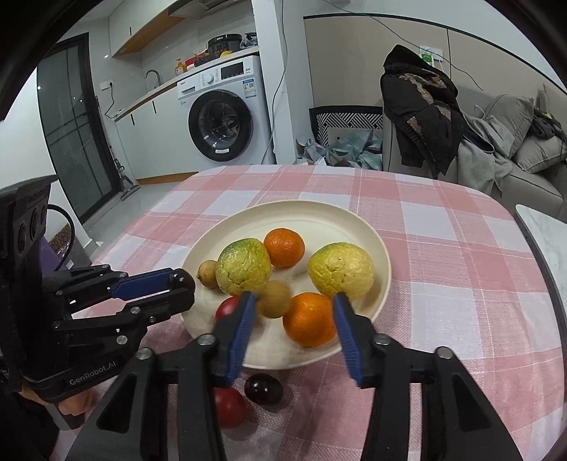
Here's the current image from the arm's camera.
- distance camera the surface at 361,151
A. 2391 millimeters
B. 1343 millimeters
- B. 1343 millimeters
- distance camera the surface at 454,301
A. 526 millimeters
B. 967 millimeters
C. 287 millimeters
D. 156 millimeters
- D. 156 millimeters
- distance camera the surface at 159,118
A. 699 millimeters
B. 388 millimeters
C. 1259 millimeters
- C. 1259 millimeters
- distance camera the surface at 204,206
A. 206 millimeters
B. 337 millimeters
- B. 337 millimeters
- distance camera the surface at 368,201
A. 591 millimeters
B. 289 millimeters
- B. 289 millimeters
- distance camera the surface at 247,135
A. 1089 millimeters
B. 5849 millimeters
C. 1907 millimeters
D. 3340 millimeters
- A. 1089 millimeters
